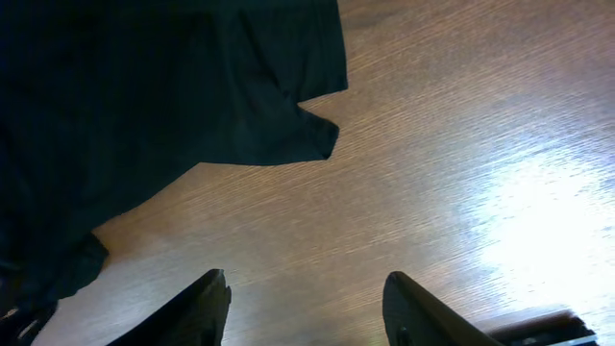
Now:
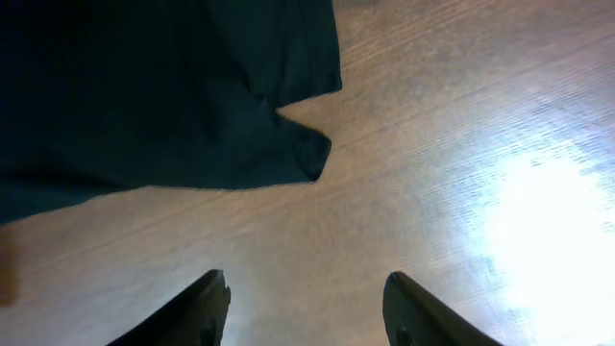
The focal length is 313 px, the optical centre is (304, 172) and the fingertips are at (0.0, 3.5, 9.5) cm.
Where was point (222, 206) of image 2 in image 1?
[253, 180]
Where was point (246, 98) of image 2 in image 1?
[276, 95]
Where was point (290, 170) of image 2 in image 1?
[308, 151]
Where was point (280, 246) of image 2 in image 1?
[297, 213]
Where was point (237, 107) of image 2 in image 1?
[268, 101]
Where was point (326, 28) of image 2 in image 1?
[336, 43]
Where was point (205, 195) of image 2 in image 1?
[240, 171]
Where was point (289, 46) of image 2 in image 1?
[309, 56]
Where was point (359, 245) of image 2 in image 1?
[361, 213]
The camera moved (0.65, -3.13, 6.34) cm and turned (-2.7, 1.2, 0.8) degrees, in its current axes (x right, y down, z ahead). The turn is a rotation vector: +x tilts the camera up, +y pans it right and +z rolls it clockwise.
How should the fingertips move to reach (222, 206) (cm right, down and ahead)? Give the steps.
Match in image 1: (253, 180)
Lens distortion: small
Corrected for the turn = (253, 180) rotated by (2.7, -1.2, -0.8) degrees = (246, 166)
Disparity in y = 166 - 206 = -40 px
Pixels from centre = 166 - 172 = -6 px
Depth = (focal length * move down - pixels from centre * move ahead) / disparity = (313 * (-3.13) - (-6) * 6.34) / (-40) = (-979.69 - (-38.04)) / (-40) = -941.65 / (-40) = 23.5 cm
Right of the camera = (x - centre x) * depth / focal length = (222 - 304) * 23.5 / 313 = -6.2 cm
Down from the camera = (y - centre y) * depth / focal length = (206 - 172) * 23.5 / 313 = 2.6 cm
Offset = (right, down, depth) - fingertips = (-6.2, 2.6, 23.5) - (0.0, 3.5, 9.5) = (-6.2, -0.9, 14.0) cm
If I closed now, would that point be between the fingertips? no
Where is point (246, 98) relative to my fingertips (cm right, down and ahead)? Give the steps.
Match in image 1: (276, 95)
Lens distortion: small
Corrected for the turn = (276, 95) rotated by (2.7, -1.2, -0.8) degrees = (268, 79)
Disparity in x = 268 - 246 = 22 px
Pixels from centre = 268 - 304 = -36 px
Depth = (focal length * move right - pixels from centre * move ahead) / disparity = (313 * 0.65 - (-36) * 6.34) / 22 = (203.45 - (-228.24)) / 22 = 431.69 / 22 = 19.6 cm
Right of the camera = (x - centre x) * depth / focal length = (246 - 304) * 19.6 / 313 = -3.6 cm
Down from the camera = (y - centre y) * depth / focal length = (98 - 172) * 19.6 / 313 = -4.6 cm
Offset = (right, down, depth) - fingertips = (-3.6, -4.6, 19.6) - (0.0, 3.5, 9.5) = (-3.6, -8.1, 10.1) cm
If I closed now, would that point be between the fingertips? no
